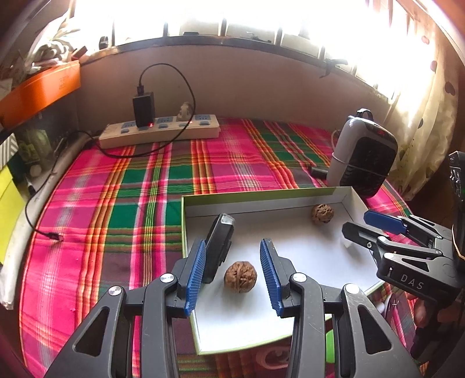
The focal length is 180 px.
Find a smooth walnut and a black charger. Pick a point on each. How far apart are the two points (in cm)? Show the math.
Smooth walnut: pixel (240, 276), depth ~ 13.9 cm
Black charger: pixel (143, 109), depth ~ 28.7 cm
Difference across the image ~ 29.8 cm
Depth difference = 28.7 - 13.9 = 14.8 cm
Straight-line distance = sqrt(difference across the image**2 + depth difference**2) = sqrt(29.8**2 + 14.8**2) = 33.3 cm
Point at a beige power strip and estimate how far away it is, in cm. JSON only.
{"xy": [158, 131], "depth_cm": 30.7}
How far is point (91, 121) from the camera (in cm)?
33.8
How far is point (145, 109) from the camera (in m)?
0.29
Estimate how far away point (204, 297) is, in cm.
14.2
